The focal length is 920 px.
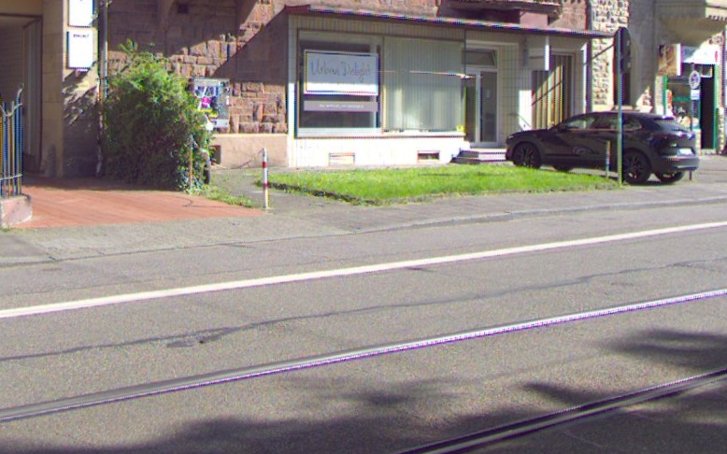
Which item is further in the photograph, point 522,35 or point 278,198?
point 522,35

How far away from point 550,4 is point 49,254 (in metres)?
19.9

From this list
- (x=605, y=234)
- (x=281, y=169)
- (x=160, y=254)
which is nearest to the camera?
(x=160, y=254)

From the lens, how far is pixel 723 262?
10.1 meters

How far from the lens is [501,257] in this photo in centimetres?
1016

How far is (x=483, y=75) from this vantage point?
27570 millimetres

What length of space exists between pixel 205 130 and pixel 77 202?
3876 millimetres

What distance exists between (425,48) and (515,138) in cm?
324

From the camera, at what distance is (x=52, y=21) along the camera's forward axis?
56.2ft

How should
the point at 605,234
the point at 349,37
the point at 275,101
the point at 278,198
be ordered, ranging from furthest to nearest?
the point at 349,37
the point at 275,101
the point at 278,198
the point at 605,234

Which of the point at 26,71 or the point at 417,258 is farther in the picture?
the point at 26,71

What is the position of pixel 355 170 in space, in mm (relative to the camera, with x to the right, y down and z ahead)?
(-182, -1066, 18281)

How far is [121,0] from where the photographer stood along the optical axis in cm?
1815

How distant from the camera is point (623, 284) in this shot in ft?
28.2

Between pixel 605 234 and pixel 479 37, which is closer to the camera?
pixel 605 234

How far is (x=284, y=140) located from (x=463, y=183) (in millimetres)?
5791

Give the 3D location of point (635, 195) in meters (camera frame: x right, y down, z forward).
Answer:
(4.92, -0.62, 18.37)

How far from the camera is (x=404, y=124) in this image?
24.1 m

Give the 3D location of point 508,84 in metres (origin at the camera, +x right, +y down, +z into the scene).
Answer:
(4.03, -3.92, 27.13)

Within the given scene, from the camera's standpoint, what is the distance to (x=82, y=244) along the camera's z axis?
10.1 metres

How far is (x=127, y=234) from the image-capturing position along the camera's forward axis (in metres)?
10.8

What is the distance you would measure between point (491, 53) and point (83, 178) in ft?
48.3

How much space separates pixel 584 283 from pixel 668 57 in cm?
2424
